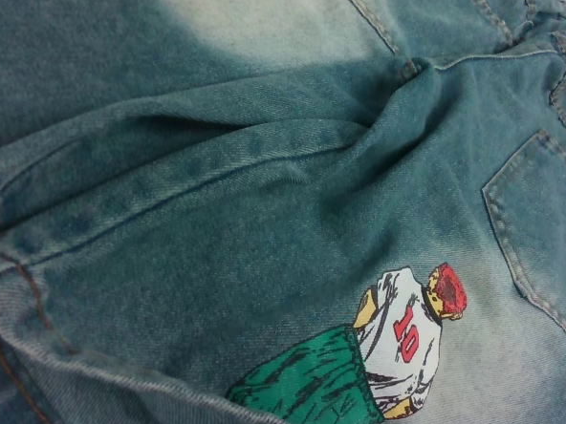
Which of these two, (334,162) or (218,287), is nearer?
(218,287)

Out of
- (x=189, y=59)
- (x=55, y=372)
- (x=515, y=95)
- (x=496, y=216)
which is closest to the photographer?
(x=55, y=372)

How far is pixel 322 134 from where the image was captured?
25.5 cm

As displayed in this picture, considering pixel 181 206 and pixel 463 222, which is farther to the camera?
pixel 463 222

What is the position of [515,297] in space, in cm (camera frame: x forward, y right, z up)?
(31.5, 12.3, -4.5)

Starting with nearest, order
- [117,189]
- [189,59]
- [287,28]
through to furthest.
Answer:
[117,189] → [189,59] → [287,28]

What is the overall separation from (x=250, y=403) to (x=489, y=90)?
258mm

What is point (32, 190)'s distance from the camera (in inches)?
7.02

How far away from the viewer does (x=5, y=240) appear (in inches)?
6.69

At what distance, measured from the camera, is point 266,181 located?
23.2cm

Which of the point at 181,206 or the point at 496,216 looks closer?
the point at 181,206

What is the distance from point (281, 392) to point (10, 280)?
9.9 cm

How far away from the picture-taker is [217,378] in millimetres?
199

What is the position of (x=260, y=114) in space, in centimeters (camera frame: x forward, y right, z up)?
(24.4, -0.9, 4.1)

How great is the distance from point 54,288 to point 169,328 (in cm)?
4.0

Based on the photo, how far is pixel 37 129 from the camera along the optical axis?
0.649ft

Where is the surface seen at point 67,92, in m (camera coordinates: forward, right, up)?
(0.209, -0.078, 0.043)

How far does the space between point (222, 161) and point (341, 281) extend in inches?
2.82

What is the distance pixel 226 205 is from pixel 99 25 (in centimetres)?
8.7

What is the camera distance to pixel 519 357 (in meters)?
0.300

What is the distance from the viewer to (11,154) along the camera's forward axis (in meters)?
0.167

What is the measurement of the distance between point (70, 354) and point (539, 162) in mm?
321

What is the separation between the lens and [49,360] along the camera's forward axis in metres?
0.169
